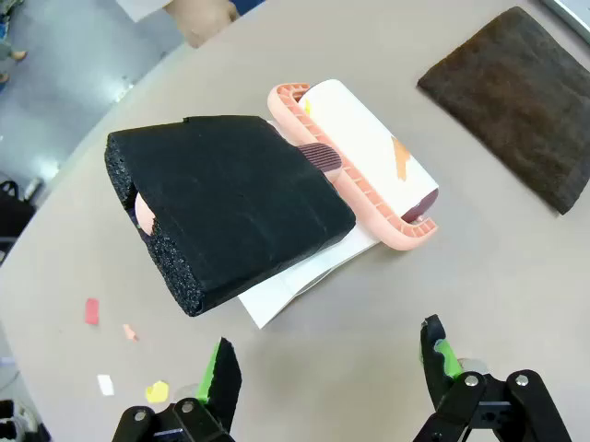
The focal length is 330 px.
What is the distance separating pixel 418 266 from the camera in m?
0.231

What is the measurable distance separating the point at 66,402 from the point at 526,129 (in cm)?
51.8

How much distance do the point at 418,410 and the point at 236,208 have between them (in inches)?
8.04

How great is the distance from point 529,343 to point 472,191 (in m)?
0.129

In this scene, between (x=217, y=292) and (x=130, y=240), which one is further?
(x=130, y=240)

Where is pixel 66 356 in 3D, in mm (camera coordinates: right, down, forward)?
(-239, 137, 273)

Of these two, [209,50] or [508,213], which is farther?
[209,50]

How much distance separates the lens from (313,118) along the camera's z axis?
0.200 metres

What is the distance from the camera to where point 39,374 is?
27.8 cm

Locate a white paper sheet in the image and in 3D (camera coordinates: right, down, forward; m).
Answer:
[277,298], at (-0.011, 0.046, 0.207)

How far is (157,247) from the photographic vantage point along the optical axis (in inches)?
4.12

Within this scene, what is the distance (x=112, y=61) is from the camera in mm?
1093

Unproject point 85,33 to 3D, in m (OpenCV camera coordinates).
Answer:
(-0.773, -0.709, 0.908)

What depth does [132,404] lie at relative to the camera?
0.252 meters

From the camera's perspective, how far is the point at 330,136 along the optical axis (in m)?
0.196

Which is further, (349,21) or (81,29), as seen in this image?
(81,29)

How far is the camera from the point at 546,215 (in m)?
0.216

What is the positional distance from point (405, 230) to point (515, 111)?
0.538ft
